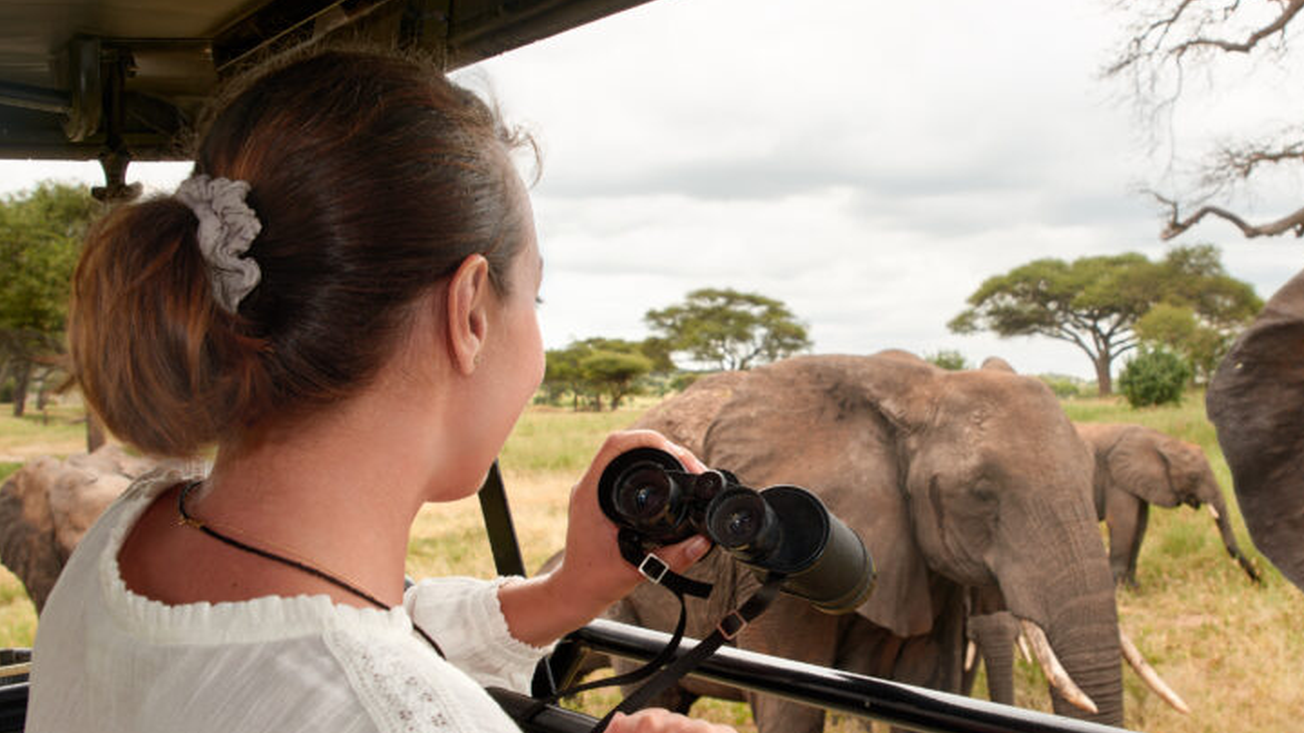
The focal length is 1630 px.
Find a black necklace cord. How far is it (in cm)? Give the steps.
Position in the image: (285, 561)
Endpoints: (176, 503), (447, 657)
Size in pixels = sqrt((447 - 176)^2 + (657 - 503)^2) = 312 px
Real size: about 17.3 cm
Depth = focal length * real size / size in pixels = 1630 * 17.3 / 312 = 90.4 cm
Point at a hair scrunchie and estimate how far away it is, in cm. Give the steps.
Position in the image: (222, 234)
Endpoints: (207, 176), (236, 311)
Size in pixels = sqrt((236 - 207)^2 + (311 - 176)^2) = 138 px
Real size: about 7.5 cm
Depth = focal length * real size / size in pixels = 1630 * 7.5 / 138 = 88.6 cm
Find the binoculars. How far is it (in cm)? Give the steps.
Position in the image: (740, 525)
Endpoints: (603, 474), (873, 576)
Size in pixels = sqrt((873 - 603)^2 + (576 - 474)^2) = 289 px
Real size: about 19.1 cm
Depth = focal length * real size / size in pixels = 1630 * 19.1 / 289 = 107.7 cm
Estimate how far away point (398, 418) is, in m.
0.92
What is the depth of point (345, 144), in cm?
91.2
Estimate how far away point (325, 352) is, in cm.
89.6
